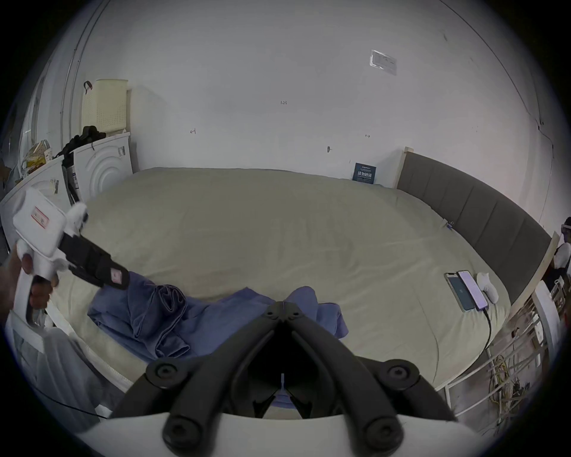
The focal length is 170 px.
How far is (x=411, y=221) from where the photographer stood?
0.59 m

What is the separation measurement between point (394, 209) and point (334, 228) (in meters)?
0.41

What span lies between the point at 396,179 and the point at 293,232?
1103mm

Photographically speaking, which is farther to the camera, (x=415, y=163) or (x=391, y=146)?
(x=391, y=146)

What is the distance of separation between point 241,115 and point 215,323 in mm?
1161

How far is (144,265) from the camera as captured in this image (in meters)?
0.28

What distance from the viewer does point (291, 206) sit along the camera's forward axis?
1.919ft

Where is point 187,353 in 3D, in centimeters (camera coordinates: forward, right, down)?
(14.9, -12.2, 15.5)

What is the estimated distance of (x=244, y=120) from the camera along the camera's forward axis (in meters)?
0.95

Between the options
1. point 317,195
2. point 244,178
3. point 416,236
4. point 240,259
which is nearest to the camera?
point 240,259

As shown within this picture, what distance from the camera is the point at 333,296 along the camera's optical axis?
0.30m

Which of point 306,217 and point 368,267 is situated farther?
point 306,217

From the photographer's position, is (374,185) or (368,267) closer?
(368,267)

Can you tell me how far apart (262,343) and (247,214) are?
0.47 meters

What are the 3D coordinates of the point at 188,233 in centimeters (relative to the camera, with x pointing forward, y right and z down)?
(39.6, -25.3, 1.2)

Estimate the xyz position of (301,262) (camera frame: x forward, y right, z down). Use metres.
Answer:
(0.363, 0.034, 0.073)

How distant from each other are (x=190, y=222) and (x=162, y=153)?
108.8cm

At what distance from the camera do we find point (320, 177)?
104.4cm

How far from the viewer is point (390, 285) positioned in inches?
12.64

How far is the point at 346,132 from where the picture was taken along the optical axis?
98.2cm

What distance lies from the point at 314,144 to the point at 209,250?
0.98 meters

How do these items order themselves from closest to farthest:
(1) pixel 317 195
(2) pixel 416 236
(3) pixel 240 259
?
(3) pixel 240 259 < (2) pixel 416 236 < (1) pixel 317 195

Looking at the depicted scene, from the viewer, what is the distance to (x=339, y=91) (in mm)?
829
